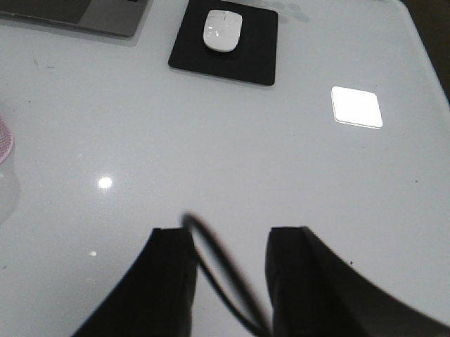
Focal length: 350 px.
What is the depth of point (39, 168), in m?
0.391
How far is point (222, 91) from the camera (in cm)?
50.6
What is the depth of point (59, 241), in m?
0.347
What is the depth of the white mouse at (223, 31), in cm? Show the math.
Actual size ≈ 5.8 cm
Endpoints: (204, 28), (240, 34)
Size in pixels = sqrt((240 - 204)^2 + (34 - 28)^2) = 36 px
Distance = focal length * actual size / size in pixels = 350 * 5.8 / 36 = 56.4 cm
